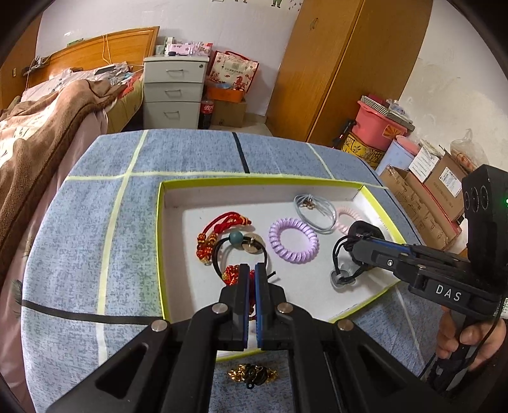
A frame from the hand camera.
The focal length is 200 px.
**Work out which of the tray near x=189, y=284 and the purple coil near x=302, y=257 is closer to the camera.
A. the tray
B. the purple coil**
A

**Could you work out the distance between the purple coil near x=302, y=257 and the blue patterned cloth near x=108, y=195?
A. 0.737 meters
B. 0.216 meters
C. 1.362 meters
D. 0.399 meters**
B

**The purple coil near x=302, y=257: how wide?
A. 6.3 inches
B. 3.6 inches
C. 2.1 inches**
C

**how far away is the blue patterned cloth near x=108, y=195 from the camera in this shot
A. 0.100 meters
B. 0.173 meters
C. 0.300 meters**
B

